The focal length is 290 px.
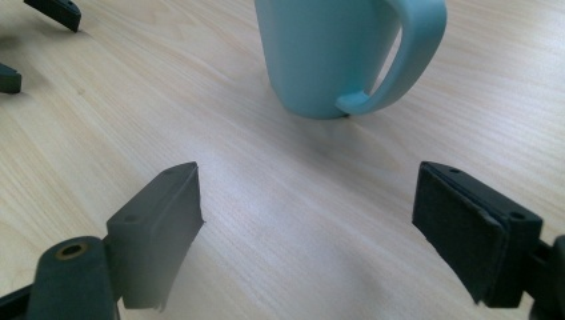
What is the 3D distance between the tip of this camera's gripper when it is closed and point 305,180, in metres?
0.050

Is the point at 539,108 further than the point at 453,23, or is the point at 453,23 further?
the point at 453,23

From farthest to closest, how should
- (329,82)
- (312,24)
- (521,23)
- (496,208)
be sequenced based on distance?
(521,23) > (329,82) > (312,24) > (496,208)

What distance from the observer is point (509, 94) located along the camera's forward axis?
198 millimetres

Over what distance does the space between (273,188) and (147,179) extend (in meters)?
0.073

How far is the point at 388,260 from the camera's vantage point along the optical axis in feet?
0.448

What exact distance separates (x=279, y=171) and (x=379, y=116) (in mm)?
77

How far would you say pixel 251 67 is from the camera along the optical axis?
8.64 inches

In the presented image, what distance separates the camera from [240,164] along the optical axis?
0.556ft

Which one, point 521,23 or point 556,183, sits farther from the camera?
point 521,23

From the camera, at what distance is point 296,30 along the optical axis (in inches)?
5.32

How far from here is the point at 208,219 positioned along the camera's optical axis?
0.150m

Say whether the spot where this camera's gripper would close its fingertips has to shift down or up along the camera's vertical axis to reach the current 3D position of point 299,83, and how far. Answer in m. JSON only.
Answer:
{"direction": "up", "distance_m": 0.052}

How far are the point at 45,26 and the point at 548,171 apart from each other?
39.8 centimetres

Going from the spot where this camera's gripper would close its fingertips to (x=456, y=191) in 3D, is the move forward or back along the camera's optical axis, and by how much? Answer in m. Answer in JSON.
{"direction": "back", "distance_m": 0.035}

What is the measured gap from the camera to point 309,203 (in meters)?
0.154

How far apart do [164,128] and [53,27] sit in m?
0.179

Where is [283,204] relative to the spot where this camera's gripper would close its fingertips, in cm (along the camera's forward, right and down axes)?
(4.2, -0.8, 1.5)

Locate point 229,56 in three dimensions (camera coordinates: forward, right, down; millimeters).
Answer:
(228, -41, -82)

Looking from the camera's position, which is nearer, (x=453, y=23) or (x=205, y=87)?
(x=205, y=87)

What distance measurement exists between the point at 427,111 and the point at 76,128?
230mm

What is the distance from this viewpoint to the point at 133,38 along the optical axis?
0.808 feet

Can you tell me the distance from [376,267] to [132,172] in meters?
0.142

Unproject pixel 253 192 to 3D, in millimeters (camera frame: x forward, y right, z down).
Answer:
(159, -15, 18)

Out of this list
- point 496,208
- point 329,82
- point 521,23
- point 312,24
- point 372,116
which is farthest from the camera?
point 521,23

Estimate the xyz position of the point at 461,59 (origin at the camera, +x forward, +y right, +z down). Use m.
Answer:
(0.220, 0.138, -0.078)

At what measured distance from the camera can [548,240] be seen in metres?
0.140
